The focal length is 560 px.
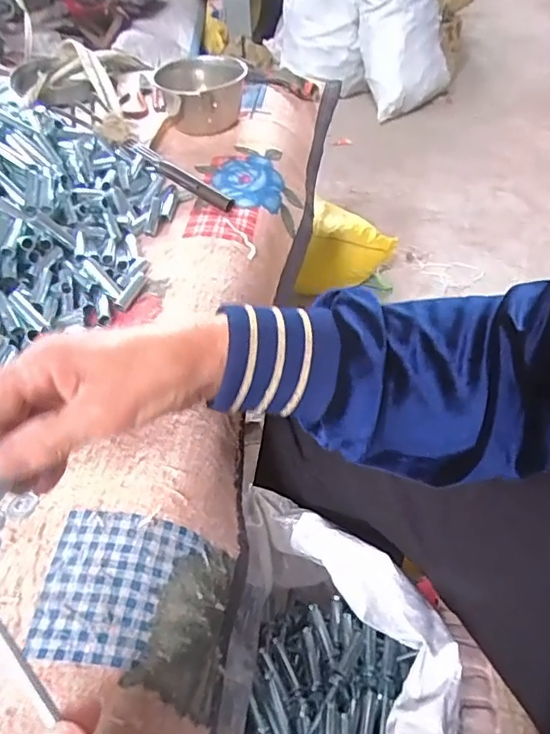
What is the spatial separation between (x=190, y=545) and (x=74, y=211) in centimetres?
35.1

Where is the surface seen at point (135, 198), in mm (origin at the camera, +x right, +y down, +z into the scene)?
(-152, -184, 606)

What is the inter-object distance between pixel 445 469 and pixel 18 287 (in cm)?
36.6

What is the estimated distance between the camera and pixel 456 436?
1.113 feet

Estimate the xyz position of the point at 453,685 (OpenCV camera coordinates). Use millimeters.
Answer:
(117, 207, 362)

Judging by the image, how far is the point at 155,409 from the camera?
27.6cm

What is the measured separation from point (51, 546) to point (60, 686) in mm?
79

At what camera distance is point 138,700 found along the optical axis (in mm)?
280

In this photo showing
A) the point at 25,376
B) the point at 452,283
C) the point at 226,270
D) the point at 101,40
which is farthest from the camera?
the point at 101,40

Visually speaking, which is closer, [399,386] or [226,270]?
[399,386]

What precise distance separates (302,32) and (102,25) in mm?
807

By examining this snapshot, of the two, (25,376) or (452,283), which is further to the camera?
(452,283)

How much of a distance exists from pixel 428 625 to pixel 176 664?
0.177m

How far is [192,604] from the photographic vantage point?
32.8 centimetres

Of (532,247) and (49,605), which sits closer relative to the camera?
(49,605)

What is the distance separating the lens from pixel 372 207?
5.244ft

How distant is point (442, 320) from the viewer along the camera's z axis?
328mm

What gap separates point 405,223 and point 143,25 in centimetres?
143.2

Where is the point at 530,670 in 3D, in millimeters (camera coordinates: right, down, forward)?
(181, 214, 392)

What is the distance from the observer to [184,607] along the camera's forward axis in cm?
32.3

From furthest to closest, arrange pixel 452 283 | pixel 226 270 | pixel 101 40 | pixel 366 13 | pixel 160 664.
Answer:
pixel 101 40, pixel 366 13, pixel 452 283, pixel 226 270, pixel 160 664

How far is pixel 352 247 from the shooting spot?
126.3 cm

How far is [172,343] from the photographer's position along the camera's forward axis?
276 millimetres
